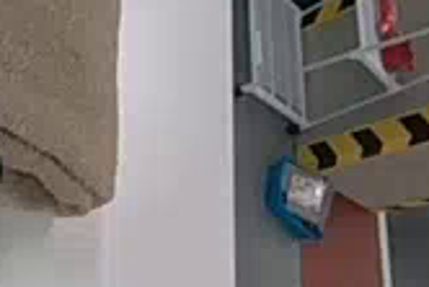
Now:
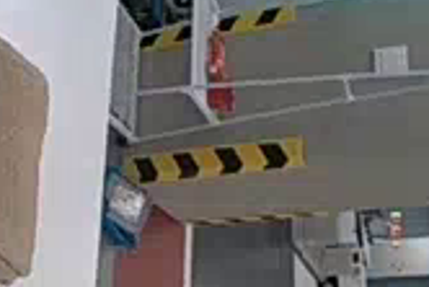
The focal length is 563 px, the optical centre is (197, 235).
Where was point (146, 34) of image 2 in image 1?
[305, 13]
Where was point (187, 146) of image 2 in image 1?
[366, 120]
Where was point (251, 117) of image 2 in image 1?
out of view
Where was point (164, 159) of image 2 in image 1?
[341, 139]
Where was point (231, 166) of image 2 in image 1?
[420, 135]
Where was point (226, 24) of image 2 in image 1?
out of view
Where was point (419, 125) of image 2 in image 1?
out of view
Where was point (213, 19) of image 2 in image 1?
out of view
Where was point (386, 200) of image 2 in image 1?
out of view
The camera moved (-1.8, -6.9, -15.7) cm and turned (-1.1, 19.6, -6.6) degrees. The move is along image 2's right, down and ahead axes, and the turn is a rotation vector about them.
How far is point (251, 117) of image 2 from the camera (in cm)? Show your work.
Match in image 1: out of view, so can't triangulate
Depth ≈ 225.1 cm
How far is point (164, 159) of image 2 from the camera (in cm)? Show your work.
Match in image 1: (341, 139)
Lens distortion: small
With the camera's turn undone = (341, 139) rotated by (1.1, -19.6, 6.6) degrees = (156, 137)
Disparity in y = 137 − 159 = -22 px
Pixels from centre = 137 − 235 = -98 px
Depth = (focal length × move down − pixels from centre × move ahead) / disparity = (563 × (-6.9) − (-98) × (-15.7)) / (-22) = (-3884.7 − 1538.6) / (-22) = -5423.3 / (-22) = 246.5 cm
